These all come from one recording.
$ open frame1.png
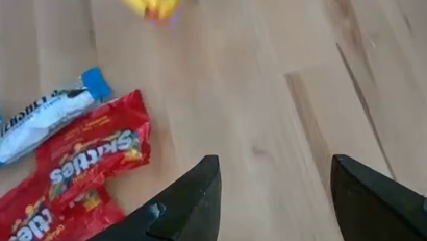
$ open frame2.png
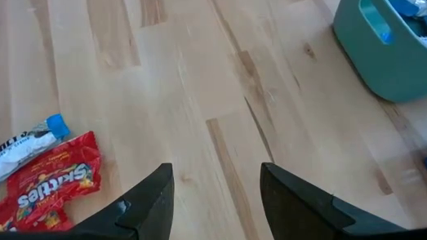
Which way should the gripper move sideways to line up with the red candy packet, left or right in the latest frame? left
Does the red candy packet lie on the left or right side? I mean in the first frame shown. left
